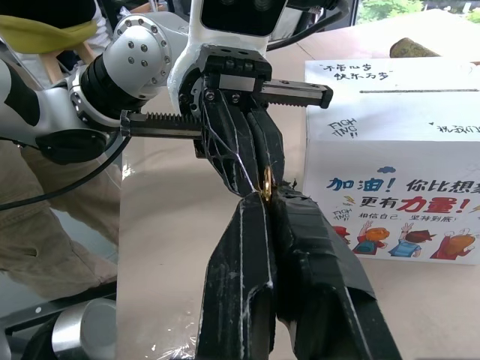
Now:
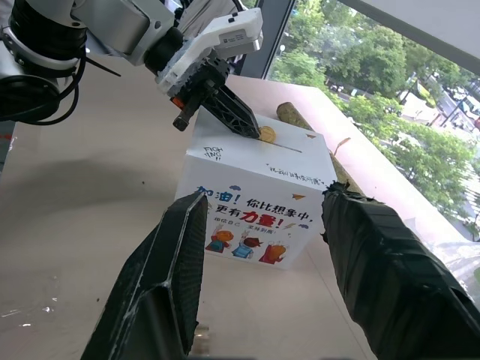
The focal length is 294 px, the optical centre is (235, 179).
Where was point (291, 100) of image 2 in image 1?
[406, 35]
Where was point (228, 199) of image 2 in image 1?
[377, 188]
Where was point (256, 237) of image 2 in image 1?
[424, 229]
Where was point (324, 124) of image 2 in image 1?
[465, 50]
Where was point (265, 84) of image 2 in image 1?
[364, 28]
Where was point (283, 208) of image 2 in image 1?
[470, 183]
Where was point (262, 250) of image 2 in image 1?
[434, 245]
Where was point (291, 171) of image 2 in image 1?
[475, 124]
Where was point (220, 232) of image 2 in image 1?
[370, 231]
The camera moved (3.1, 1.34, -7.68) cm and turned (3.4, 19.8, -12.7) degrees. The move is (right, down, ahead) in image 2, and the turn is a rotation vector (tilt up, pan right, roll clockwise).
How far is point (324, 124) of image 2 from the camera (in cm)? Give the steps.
Match in image 1: (465, 50)
Lens distortion: too large to triangulate
Estimated depth ~ 71.5 cm
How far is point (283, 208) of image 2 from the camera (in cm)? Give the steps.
Match in image 1: (470, 183)
Lens distortion: too large to triangulate
Estimated depth ~ 33.3 cm
